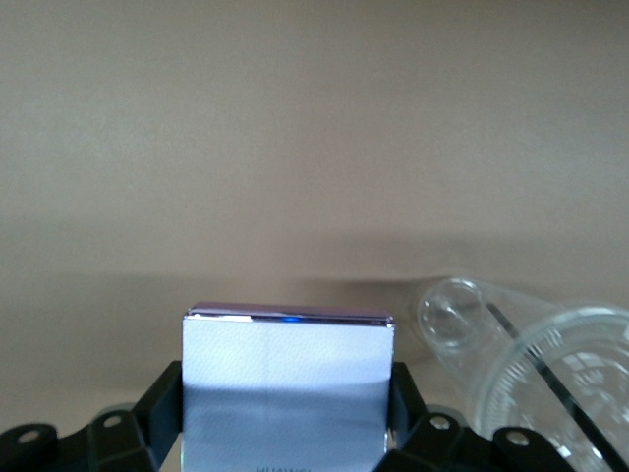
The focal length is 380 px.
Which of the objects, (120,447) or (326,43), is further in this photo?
(326,43)

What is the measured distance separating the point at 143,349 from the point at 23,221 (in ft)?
0.424

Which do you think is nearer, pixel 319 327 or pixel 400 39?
pixel 319 327

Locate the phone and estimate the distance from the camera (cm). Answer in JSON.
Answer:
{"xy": [287, 384], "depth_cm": 13.2}

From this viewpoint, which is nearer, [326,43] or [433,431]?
[433,431]

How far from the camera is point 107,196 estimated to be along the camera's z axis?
0.278 meters

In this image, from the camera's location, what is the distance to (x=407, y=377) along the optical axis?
0.136 meters

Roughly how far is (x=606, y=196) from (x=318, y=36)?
0.258m

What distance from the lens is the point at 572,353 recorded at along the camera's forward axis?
16.4 centimetres

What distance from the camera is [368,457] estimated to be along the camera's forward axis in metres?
0.135

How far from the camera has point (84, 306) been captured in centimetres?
28.8

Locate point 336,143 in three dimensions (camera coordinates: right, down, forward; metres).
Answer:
(0.015, -0.070, 0.283)

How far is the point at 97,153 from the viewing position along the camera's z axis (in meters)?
0.274

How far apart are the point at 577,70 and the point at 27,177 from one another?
417mm

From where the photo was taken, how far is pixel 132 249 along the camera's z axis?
11.19 inches

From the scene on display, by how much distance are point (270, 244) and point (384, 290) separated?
0.096 meters

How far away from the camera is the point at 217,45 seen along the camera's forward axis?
0.268 m

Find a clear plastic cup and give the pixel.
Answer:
[536,365]

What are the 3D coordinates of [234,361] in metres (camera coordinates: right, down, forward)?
(-0.029, 0.043, 0.131)
